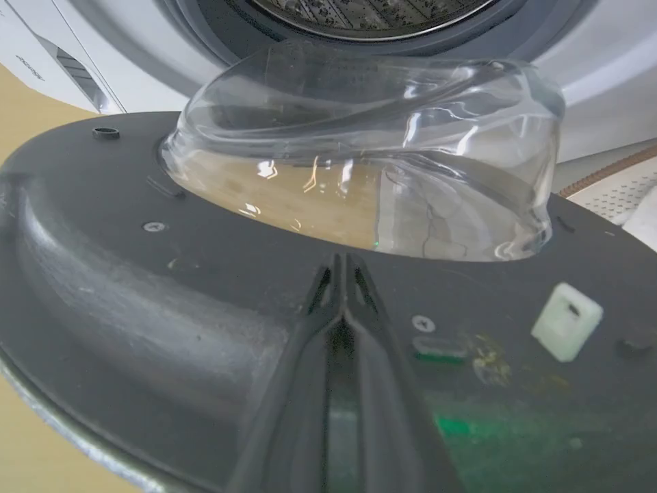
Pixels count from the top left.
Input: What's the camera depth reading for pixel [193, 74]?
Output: 36.9 centimeters.
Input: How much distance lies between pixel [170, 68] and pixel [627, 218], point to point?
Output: 57.2 centimeters.
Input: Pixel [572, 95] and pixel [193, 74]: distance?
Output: 40.5 centimeters.
